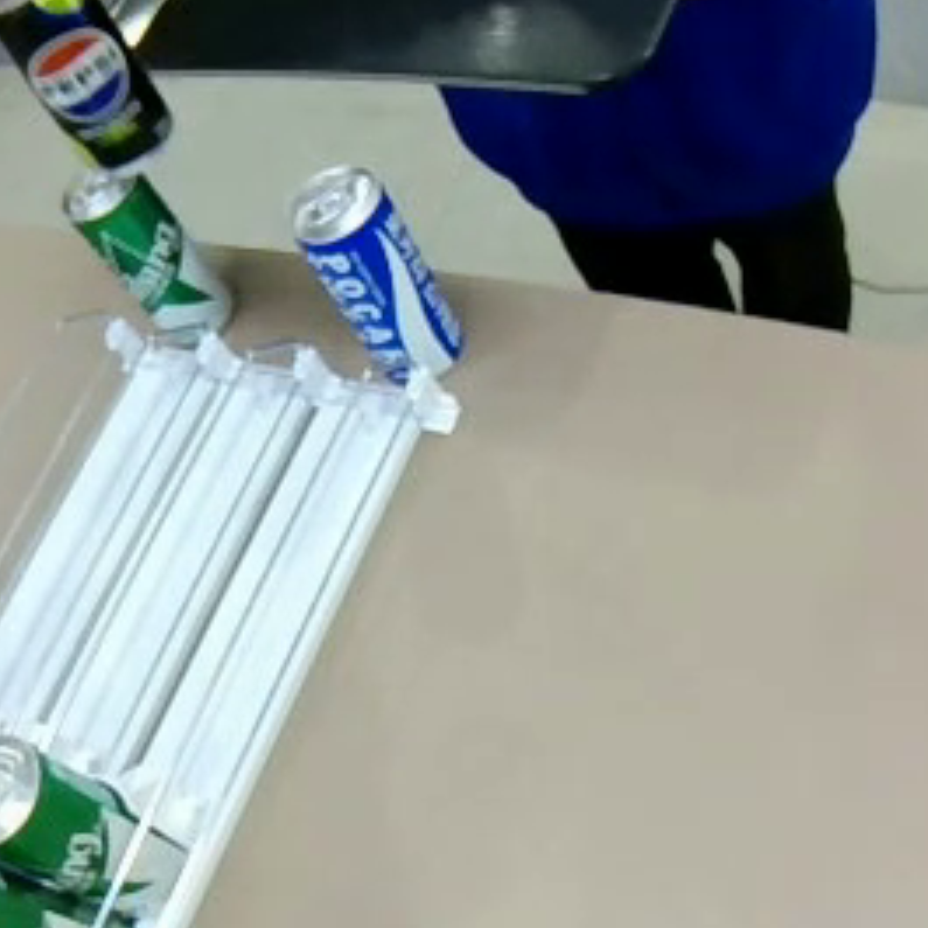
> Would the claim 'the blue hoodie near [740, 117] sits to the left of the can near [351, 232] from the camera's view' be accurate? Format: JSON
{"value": "no"}
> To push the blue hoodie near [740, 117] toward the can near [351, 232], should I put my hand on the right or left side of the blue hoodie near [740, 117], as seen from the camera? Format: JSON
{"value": "right"}
